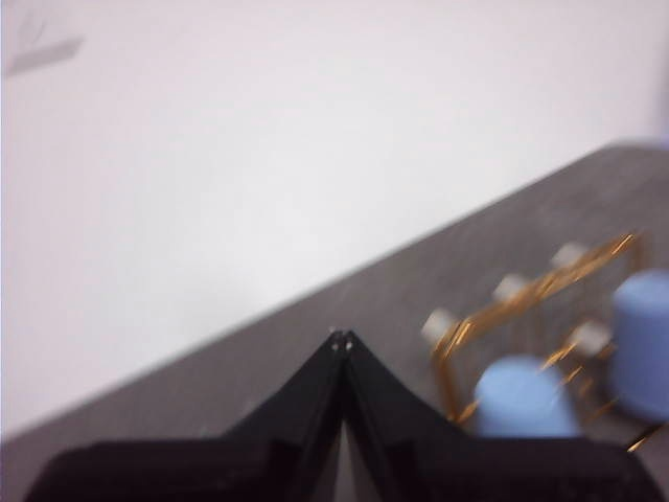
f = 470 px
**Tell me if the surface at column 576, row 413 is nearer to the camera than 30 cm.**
no

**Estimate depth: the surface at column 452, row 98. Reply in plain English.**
The camera is separated from the surface at column 452, row 98 by 83.7 cm.

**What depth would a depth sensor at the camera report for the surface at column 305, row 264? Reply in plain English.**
The surface at column 305, row 264 sits 82.8 cm from the camera.

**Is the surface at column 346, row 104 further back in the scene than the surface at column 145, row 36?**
yes

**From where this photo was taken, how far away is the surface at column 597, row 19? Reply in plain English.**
From the viewpoint of this photo, the surface at column 597, row 19 is 90.7 cm away.

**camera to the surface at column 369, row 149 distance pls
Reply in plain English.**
The surface at column 369, row 149 is at a depth of 80.4 cm.

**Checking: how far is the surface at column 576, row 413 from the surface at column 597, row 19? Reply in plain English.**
The surface at column 576, row 413 and the surface at column 597, row 19 are 77.9 cm apart.

